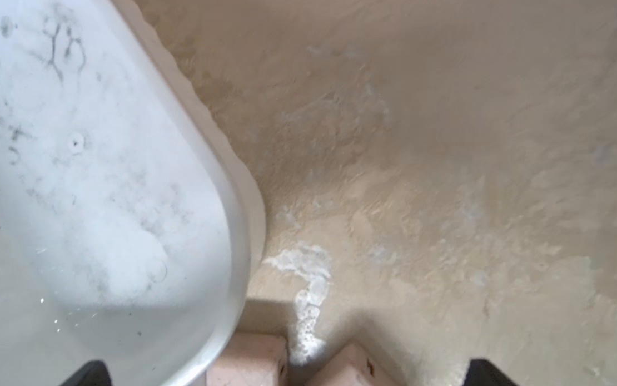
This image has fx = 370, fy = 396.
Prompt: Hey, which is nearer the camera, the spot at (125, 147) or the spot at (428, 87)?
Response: The spot at (428, 87).

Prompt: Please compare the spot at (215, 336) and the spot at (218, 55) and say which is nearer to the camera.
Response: The spot at (215, 336).

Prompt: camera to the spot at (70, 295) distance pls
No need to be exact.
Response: 21 cm.

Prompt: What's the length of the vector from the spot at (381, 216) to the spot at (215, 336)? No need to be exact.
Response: 9 cm.

